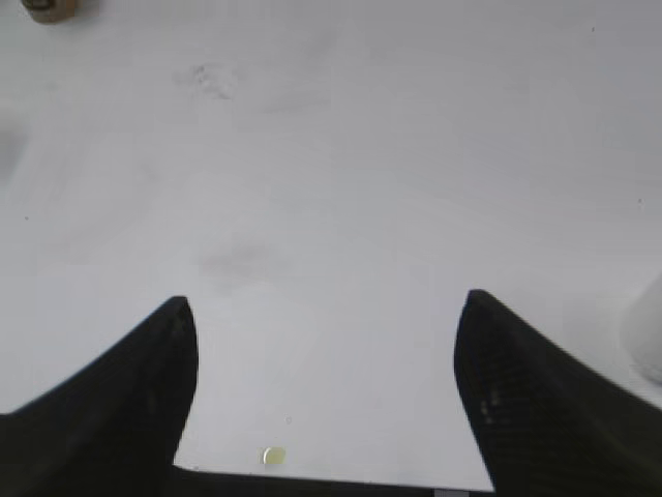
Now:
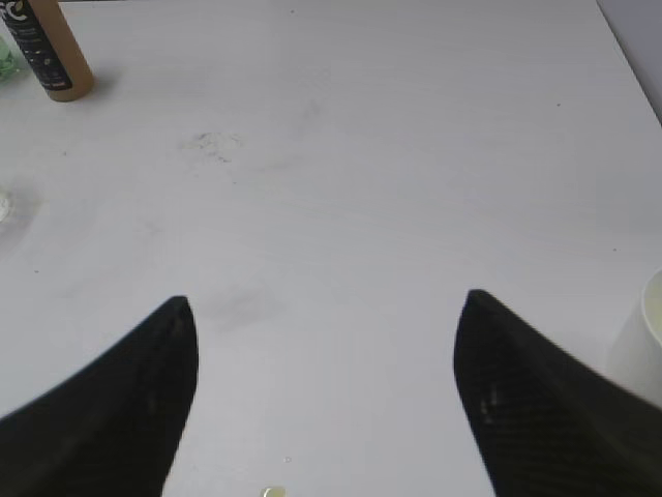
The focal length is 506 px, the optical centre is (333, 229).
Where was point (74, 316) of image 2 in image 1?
[67, 263]
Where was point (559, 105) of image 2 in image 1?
[589, 47]
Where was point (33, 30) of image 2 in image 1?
out of view
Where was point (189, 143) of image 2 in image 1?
[186, 76]
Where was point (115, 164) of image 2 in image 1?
[105, 97]
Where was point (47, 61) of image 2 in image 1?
out of view
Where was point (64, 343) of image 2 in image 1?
[57, 291]
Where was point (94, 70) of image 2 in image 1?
out of view
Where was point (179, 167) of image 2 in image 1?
[175, 103]
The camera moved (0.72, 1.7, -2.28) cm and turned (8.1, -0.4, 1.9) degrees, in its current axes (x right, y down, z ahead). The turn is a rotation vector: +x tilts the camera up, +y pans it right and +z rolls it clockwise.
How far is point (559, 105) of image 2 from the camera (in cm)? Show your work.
In image 1: (589, 47)
Lens distortion: small
With the camera's turn undone = (589, 47) rotated by (-8.1, 0.4, -1.9) degrees = (578, 116)
Shift in x = 578 - 559 = 19 px
Pixels from centre = 578 - 333 = 245 px
Depth = (focal length * move right - pixels from centre * move ahead) / shift = (506 * 0.72 - 245 * (-2.28)) / 19 = (364.32 - (-558.6)) / 19 = 922.92 / 19 = 48.6 cm
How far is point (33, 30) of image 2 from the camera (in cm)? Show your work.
In image 1: out of view, so can't triangulate
Depth ~ 46.4 cm
